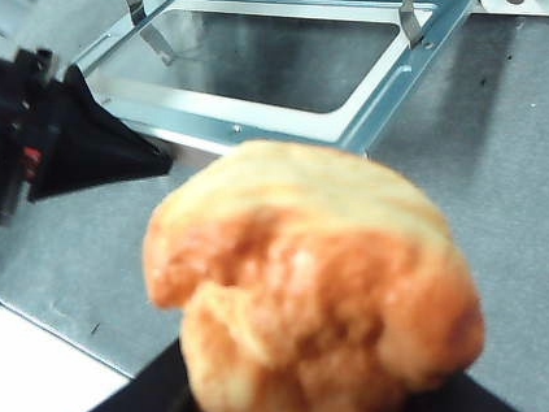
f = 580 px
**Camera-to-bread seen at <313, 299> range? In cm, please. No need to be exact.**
Depth: 7 centimeters.

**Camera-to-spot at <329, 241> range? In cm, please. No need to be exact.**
Depth: 8 centimeters.

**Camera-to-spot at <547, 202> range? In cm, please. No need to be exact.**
Depth: 32 centimeters.

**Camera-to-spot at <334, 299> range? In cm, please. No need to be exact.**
Depth: 7 centimeters.

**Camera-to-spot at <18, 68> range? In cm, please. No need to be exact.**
Depth: 35 centimeters.

